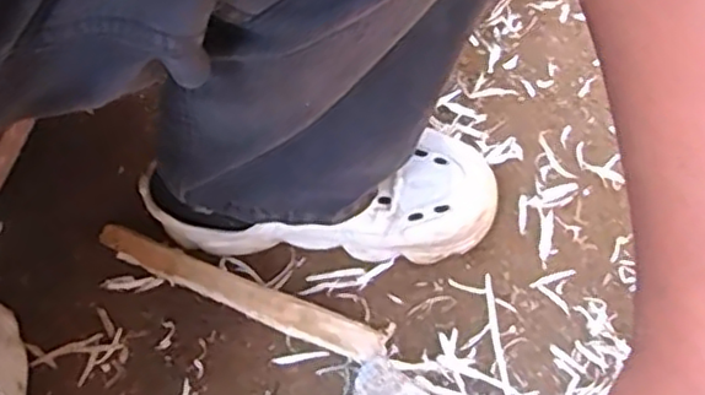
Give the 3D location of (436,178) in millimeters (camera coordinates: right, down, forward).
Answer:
(63, -14, 569)

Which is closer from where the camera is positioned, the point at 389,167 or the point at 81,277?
the point at 389,167

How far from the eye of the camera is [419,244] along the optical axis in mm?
579

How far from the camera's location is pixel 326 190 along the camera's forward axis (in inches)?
20.29

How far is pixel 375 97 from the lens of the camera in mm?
437

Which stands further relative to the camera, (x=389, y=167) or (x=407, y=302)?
(x=407, y=302)

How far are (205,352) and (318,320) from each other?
119 mm

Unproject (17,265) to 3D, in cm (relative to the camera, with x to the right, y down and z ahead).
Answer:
(-30.0, 6.1, 67.7)

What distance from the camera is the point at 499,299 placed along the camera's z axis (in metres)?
0.61

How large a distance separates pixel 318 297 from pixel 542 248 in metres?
0.19

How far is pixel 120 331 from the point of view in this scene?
664 mm

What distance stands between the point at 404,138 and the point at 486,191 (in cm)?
15.0

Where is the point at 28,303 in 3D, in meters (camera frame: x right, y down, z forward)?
(-0.288, 0.094, 0.672)

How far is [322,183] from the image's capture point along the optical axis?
1.679 ft

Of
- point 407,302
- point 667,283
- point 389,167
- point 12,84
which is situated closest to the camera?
point 667,283

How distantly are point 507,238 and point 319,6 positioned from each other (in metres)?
0.35

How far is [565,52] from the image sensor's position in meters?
0.68

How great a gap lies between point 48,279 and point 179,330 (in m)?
0.13

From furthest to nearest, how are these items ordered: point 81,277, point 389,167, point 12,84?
1. point 81,277
2. point 389,167
3. point 12,84

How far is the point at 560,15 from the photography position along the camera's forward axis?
0.68 metres

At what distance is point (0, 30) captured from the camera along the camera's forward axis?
322mm

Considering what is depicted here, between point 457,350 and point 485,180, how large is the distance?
135mm
